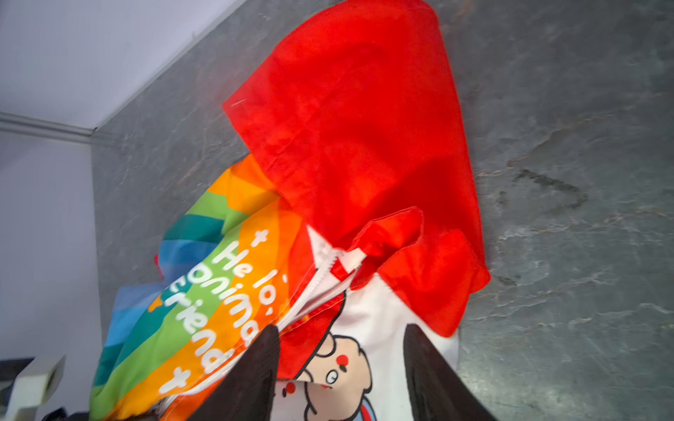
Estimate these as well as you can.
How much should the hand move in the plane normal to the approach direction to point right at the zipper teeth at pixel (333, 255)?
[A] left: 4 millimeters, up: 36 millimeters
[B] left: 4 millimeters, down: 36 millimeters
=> B
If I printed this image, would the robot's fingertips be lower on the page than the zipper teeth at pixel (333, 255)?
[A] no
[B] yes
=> B
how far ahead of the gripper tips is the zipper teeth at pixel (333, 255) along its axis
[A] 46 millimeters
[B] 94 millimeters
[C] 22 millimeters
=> B
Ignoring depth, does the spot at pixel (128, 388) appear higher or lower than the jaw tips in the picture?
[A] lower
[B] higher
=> A
